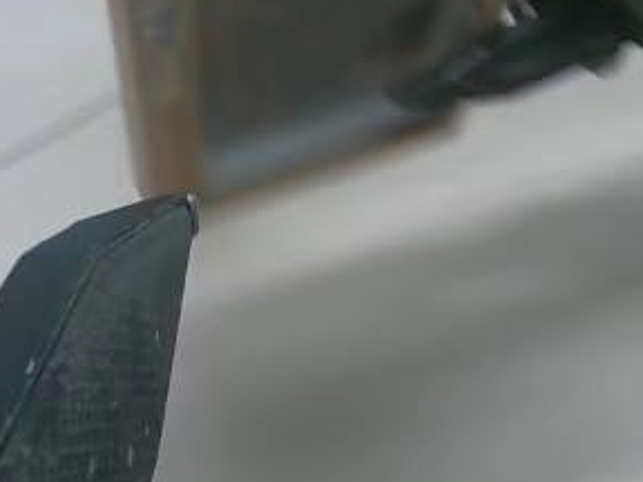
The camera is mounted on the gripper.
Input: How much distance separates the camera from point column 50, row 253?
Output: 8.0 centimetres
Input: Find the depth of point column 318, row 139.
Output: 29.0 centimetres
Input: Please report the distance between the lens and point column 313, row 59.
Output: 25.8 centimetres
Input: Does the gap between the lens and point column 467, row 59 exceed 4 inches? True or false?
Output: true
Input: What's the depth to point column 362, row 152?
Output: 30.5 centimetres
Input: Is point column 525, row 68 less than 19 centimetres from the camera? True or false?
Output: false
